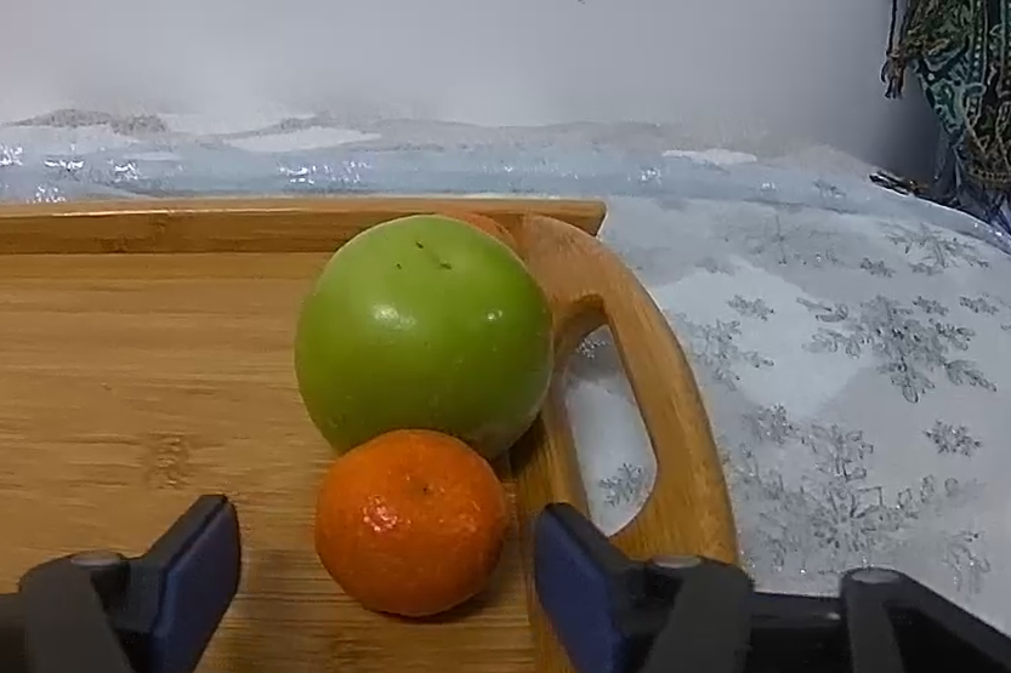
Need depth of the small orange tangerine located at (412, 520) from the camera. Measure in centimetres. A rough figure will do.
approximately 16 cm

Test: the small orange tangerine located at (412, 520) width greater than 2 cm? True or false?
true

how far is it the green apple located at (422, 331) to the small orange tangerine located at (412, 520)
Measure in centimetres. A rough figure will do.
approximately 4 cm

